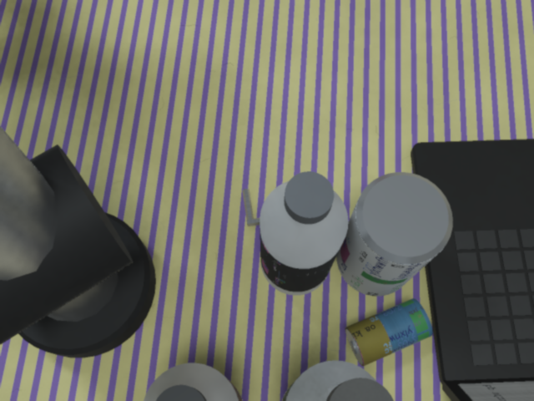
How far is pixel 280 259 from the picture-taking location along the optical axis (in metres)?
0.407

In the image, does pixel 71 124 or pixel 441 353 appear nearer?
pixel 441 353

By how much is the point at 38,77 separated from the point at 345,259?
343 millimetres

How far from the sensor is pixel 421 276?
512 millimetres

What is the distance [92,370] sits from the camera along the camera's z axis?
0.484 metres

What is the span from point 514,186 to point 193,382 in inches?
13.26

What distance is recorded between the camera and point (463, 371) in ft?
1.556

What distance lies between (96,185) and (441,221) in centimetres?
30.6

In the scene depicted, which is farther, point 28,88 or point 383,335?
point 28,88

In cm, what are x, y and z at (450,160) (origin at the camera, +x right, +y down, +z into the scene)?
(16.4, -3.6, 53.6)

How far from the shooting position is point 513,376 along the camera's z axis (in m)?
0.473

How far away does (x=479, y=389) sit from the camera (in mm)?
450

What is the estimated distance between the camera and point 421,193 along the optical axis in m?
0.407

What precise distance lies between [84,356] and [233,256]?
14.5cm

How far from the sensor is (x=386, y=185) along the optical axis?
16.11 inches

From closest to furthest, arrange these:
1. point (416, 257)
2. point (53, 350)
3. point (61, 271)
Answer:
point (61, 271), point (416, 257), point (53, 350)

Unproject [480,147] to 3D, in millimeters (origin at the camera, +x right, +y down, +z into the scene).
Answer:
(193, -48, 540)
